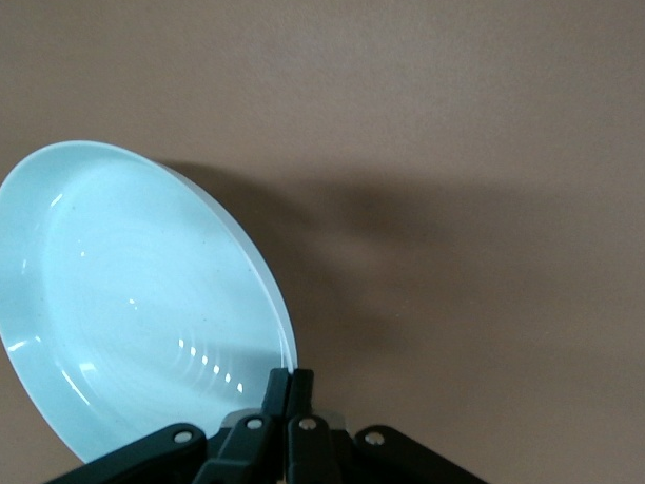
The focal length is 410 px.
How far off is the plate located at (129, 309) from the spot at (298, 144) in centimeters? Just the number. 12.2
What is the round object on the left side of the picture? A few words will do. A shallow dish or plate
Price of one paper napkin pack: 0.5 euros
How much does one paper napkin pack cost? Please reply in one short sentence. One paper napkin pack costs 0.5 euros.
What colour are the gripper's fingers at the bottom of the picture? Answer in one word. Black
Give me the range from the camera to the plate located at (129, 309). Measure in centimeters. Just the number. 19.9
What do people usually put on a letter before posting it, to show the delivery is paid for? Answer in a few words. A postage stamp
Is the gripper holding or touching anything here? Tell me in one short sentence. The gripper appears to be holding a shallow, pale blue dish by its rim.
